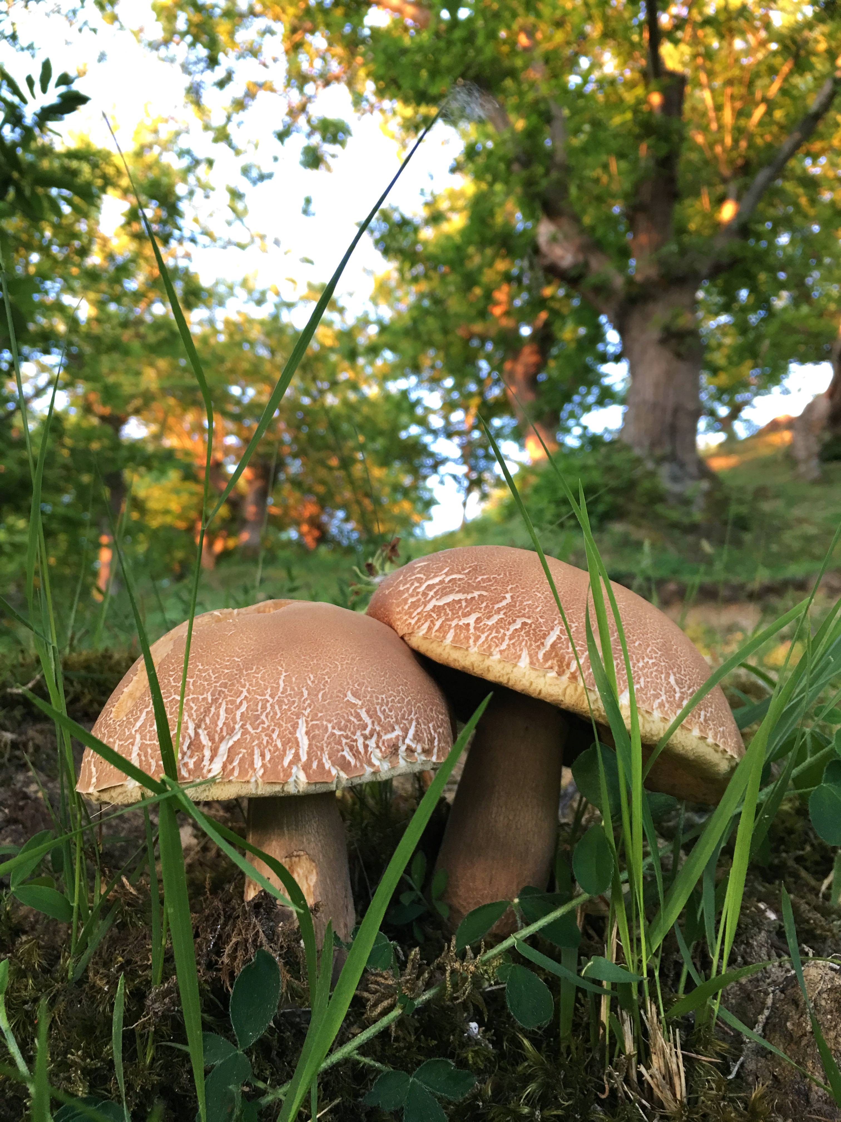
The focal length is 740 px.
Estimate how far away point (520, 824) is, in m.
0.244
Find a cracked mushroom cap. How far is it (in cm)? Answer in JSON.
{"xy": [276, 705], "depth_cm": 20.7}
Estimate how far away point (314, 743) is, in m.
0.203
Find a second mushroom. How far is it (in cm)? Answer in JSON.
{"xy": [539, 704], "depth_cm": 24.4}
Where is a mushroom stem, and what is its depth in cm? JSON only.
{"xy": [504, 806], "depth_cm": 24.4}
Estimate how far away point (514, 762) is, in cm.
24.6
